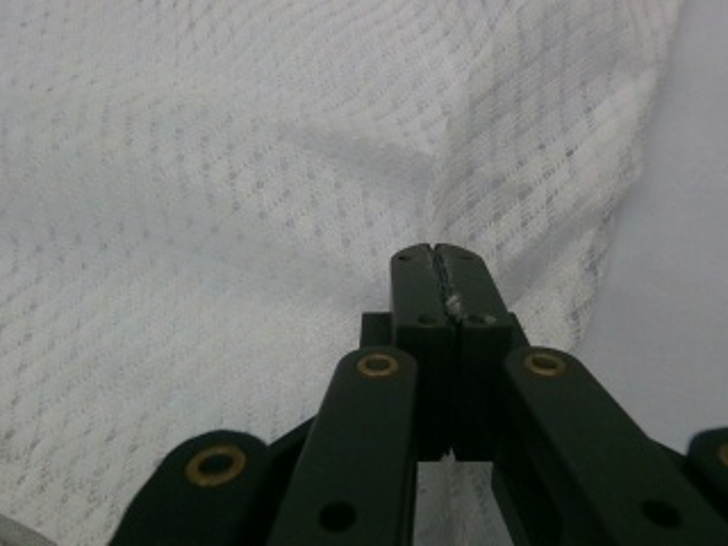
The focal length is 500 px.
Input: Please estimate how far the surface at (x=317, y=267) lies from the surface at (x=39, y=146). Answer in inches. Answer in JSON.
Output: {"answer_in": 3.9}
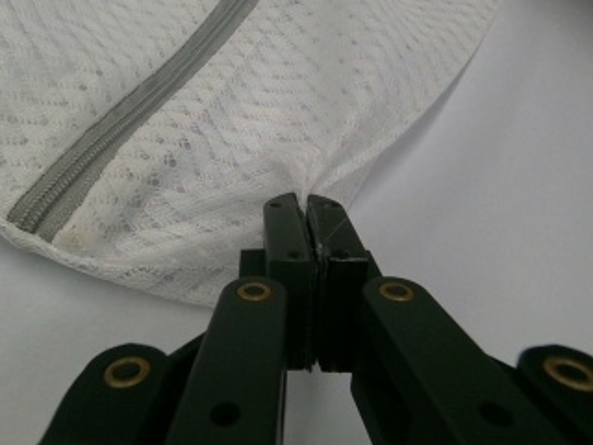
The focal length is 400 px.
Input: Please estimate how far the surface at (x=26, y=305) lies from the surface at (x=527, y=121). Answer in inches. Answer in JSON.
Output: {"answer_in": 7.3}
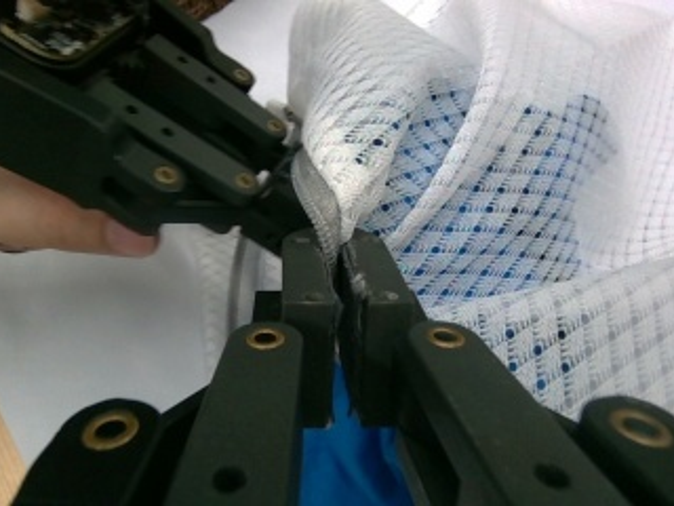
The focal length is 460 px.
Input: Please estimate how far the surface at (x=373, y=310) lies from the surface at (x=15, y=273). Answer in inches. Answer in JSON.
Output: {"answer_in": 9.4}
